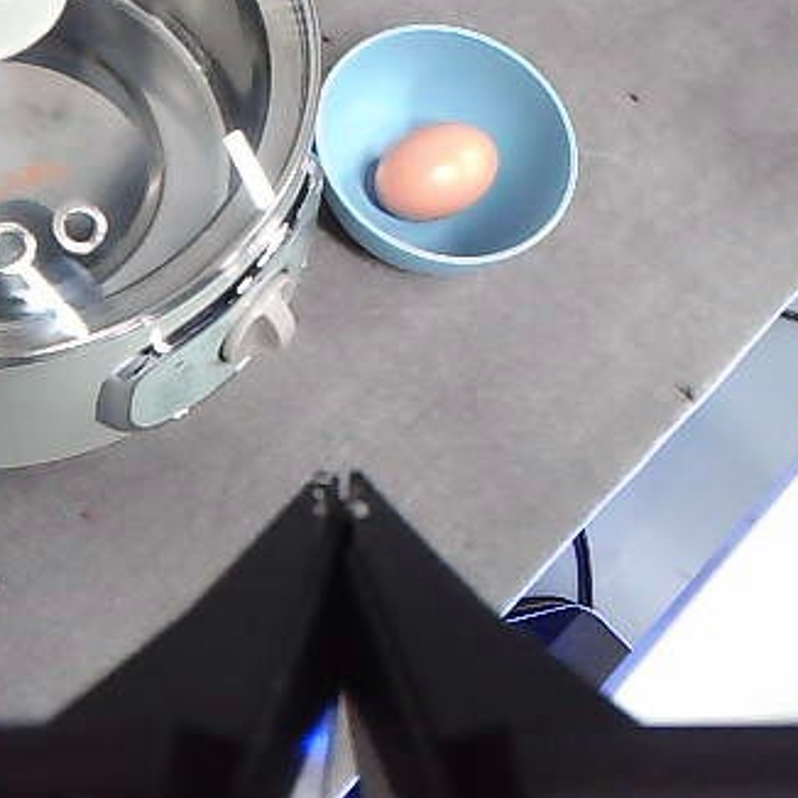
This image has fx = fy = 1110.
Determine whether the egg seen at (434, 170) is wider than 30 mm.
yes

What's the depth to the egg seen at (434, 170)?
495 mm

